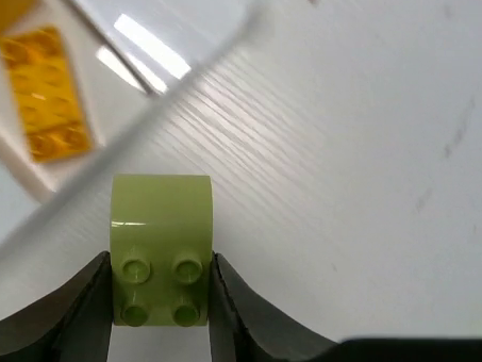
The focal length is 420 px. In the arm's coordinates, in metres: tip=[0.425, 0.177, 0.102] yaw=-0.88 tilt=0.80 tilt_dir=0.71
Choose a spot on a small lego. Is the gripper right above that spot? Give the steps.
Small lego: pixel (162, 214)
Going straight down, the gripper lands at: (162, 262)
Offset right in the picture: about 0.001 m
Offset up in the picture: about 0.020 m
Picture right, in the arm's axes = (cos(yaw), sin(yaw)) = (cos(-0.88), sin(-0.88)) = (0.637, -0.771)
Picture up, in the arm's axes = (-sin(yaw), cos(yaw)) = (0.771, 0.637)
Move = offset right * picture right + offset up * picture up = 0.001 * (0.637, -0.771) + 0.020 * (0.771, 0.637) = (0.016, 0.012) m
Goal = tip + move = (0.425, 0.177) + (0.016, 0.012) = (0.441, 0.189) m
Distance to move = sqrt(0.016^2 + 0.012^2) = 0.02000 m
Lined up (within 0.02 m)? 0.02000 >= 0.02, so no
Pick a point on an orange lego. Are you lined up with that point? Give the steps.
Orange lego: pixel (36, 65)
Going straight down, the gripper lands at: (162, 262)
Offset right in the picture: about -0.066 m
Offset up in the picture: about 0.085 m
Picture right, in the arm's axes = (cos(yaw), sin(yaw)) = (cos(-0.88), sin(-0.88)) = (0.637, -0.771)
Picture up, in the arm's axes = (-sin(yaw), cos(yaw)) = (0.771, 0.637)
Move = offset right * picture right + offset up * picture up = -0.066 * (0.637, -0.771) + 0.085 * (0.771, 0.637) = (0.023, 0.105) m
Goal = tip + move = (0.425, 0.177) + (0.023, 0.105) = (0.448, 0.282) m
Distance to move = sqrt(0.023^2 + 0.105^2) = 0.107 m
Lined up (within 0.02 m)? 0.107 >= 0.02, so no
